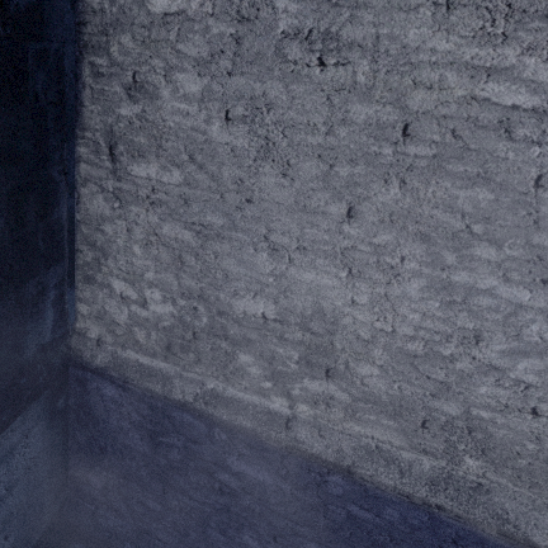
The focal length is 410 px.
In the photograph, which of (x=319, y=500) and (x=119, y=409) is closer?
(x=319, y=500)

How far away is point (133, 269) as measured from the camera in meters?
2.95

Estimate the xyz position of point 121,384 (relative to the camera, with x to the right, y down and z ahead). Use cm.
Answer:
(-123, 87, 325)

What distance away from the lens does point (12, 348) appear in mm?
2704

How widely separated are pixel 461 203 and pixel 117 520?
4.18 m

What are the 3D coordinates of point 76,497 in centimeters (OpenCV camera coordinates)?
(-200, 222, 418)

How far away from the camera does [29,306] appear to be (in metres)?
2.74

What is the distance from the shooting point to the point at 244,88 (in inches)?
86.5

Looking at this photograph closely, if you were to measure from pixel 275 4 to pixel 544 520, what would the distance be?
336 cm

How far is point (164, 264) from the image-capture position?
9.39ft

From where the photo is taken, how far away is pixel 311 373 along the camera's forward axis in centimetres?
293

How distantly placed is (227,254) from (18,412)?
1.84 m

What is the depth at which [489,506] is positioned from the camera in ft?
9.44

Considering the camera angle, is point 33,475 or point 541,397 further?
point 33,475

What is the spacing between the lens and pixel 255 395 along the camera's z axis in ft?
10.2

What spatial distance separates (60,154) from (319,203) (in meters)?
1.75

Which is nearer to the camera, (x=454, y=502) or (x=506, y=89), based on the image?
(x=506, y=89)

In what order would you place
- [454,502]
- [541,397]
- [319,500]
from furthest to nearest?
[319,500], [454,502], [541,397]

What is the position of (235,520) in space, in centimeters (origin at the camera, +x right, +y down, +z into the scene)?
(-34, 196, 355)

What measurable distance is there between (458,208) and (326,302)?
0.93 m

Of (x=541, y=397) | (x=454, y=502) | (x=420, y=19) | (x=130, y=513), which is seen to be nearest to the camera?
(x=420, y=19)

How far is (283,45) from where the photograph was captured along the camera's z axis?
2.06 metres

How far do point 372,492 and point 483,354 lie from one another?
1.21m
